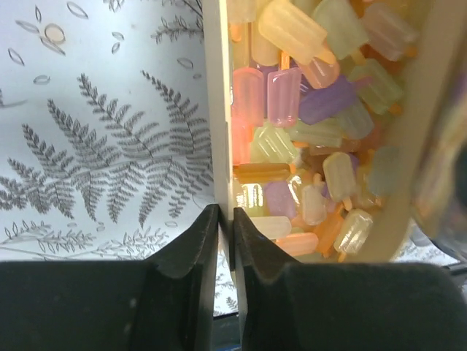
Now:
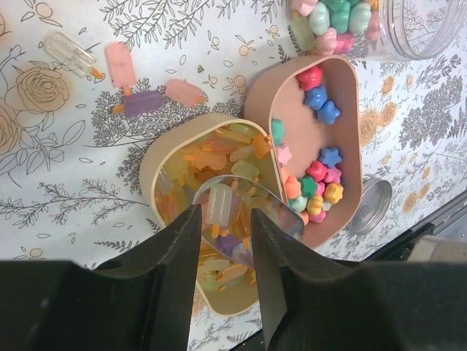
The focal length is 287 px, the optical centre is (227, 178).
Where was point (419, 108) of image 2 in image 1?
out of view
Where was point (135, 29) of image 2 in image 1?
out of view
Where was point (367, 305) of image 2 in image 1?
on the gripper
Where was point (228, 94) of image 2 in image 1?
out of view
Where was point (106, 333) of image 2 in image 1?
on the gripper
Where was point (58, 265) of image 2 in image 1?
on the gripper
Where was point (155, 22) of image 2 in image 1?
out of view
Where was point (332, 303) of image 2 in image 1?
on the gripper
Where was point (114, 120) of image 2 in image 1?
out of view
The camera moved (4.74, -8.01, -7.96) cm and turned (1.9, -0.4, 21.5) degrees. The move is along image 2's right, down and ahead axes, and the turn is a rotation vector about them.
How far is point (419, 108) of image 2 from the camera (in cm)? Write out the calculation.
Match in image 1: out of view, so can't triangulate
Depth ≈ 39.5 cm
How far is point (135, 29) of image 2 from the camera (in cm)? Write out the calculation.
Match in image 1: out of view, so can't triangulate
Depth ≈ 18.7 cm
